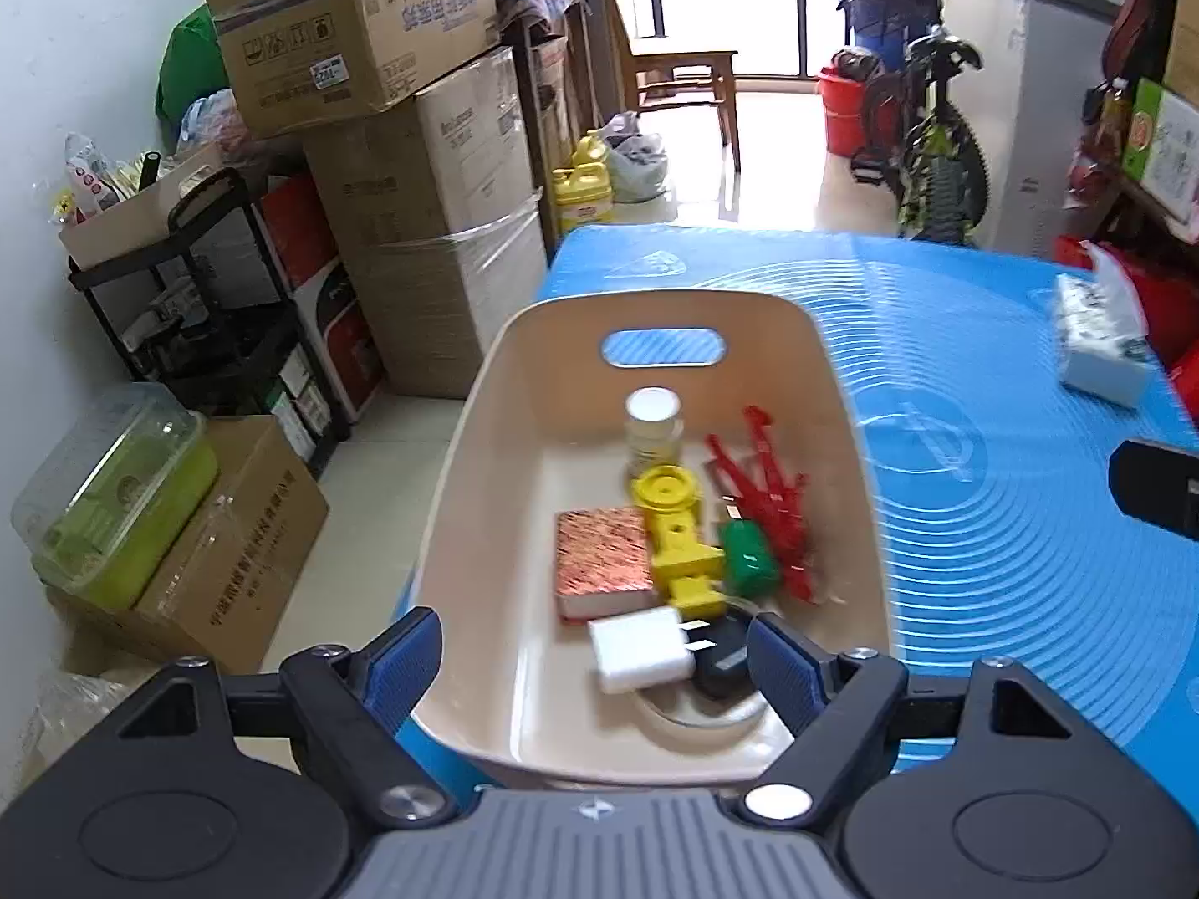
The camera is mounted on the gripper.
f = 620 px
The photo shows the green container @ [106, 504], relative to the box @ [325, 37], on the left.
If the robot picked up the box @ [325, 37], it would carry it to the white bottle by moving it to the right in the frame.
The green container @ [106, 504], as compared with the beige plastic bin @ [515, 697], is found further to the left in the image.
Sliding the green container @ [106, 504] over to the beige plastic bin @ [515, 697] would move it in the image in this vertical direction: down.
